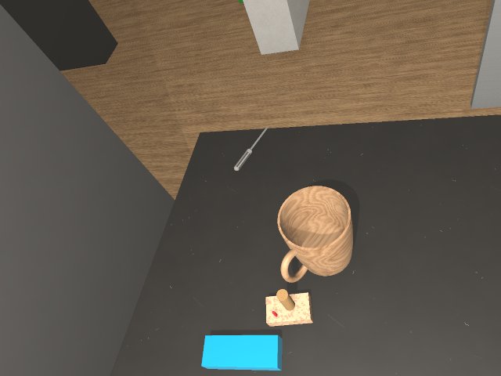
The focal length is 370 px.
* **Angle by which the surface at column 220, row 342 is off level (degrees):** 0 degrees
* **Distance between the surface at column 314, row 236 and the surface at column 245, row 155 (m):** 0.227 meters
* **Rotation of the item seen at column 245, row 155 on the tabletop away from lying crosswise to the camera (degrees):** 55 degrees
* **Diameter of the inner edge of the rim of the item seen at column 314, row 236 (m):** 0.091 meters
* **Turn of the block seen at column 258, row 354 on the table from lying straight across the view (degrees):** 4 degrees
